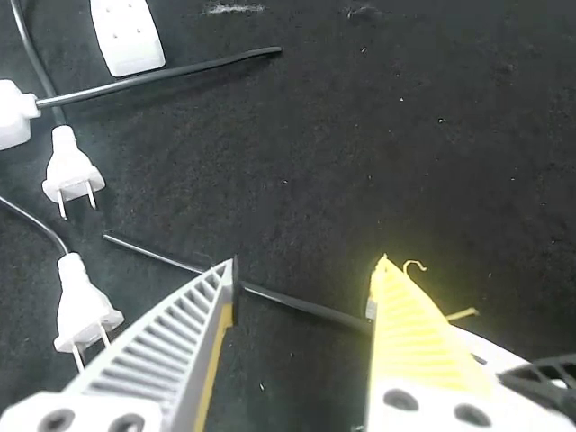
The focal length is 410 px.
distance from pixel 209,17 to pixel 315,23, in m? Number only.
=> 0.065
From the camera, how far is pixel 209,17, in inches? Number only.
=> 9.9
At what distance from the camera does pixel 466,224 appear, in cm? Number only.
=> 19.0
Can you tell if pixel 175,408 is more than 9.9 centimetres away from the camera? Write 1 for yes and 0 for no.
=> 0
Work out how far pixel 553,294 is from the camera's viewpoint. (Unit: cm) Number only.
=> 17.6
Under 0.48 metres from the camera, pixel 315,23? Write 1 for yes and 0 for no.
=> 1
